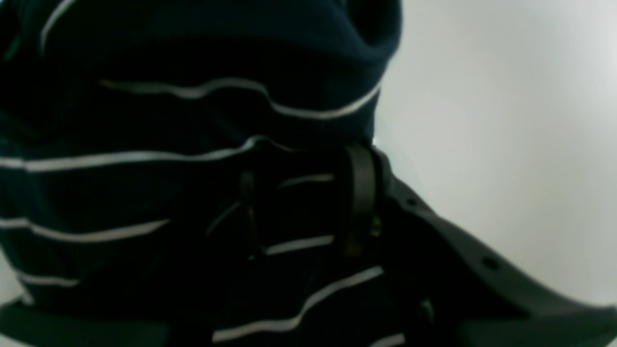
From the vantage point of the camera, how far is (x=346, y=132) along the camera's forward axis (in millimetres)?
103

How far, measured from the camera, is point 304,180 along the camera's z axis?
0.350 ft

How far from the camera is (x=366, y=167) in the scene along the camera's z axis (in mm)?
88
